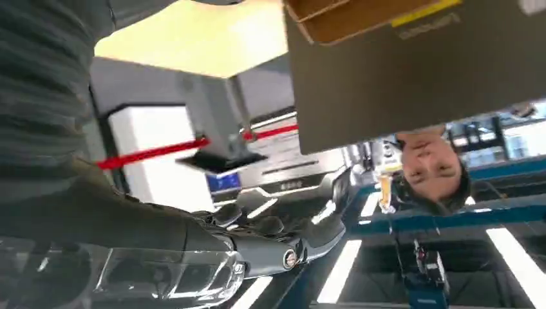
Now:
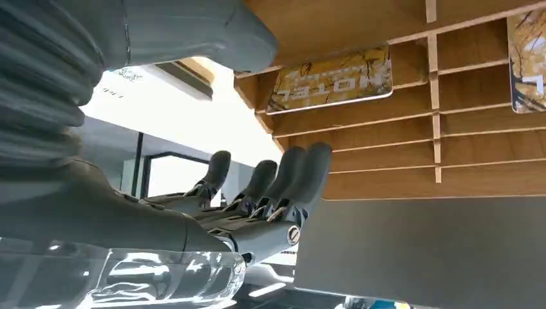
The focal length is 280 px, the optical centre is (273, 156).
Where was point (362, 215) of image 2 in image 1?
[351, 72]
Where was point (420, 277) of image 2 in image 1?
[416, 105]
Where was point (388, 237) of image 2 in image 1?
[380, 82]
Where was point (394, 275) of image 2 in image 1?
[393, 112]
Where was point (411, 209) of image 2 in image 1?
[395, 50]
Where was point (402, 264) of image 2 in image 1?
[398, 100]
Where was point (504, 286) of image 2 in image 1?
[488, 84]
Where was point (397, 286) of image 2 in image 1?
[397, 120]
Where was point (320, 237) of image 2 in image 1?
[317, 105]
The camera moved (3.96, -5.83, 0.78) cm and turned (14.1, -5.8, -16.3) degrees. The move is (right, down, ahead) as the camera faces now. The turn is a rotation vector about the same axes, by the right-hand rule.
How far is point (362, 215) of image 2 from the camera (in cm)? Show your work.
Same point in image 1: (351, 72)
Lens distortion: small
Corrected for the turn = (351, 72) rotated by (-14.1, 5.8, 16.3) degrees = (390, 170)
Parallax in y = 170 - 215 = -45 px
Pixels from centre = 170 - 156 = 14 px
Depth = (focal length * move down - pixels from centre * move ahead) / parallax = (280 * (-5.83) - 14 * 0.78) / (-45) = (-1632.4 - 10.92) / (-45) = -1643.32 / (-45) = 36.5 cm
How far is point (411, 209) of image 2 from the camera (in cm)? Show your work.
Same point in image 1: (395, 50)
Lens distortion: small
Corrected for the turn = (395, 50) rotated by (-14.1, 5.8, 16.3) degrees = (439, 161)
Parallax in y = 161 - 209 = -48 px
Pixels from centre = 161 - 156 = 5 px
Depth = (focal length * move down - pixels from centre * move ahead) / parallax = (280 * (-5.83) - 5 * 0.78) / (-48) = (-1632.4 - 3.9) / (-48) = -1636.3 / (-48) = 34.1 cm
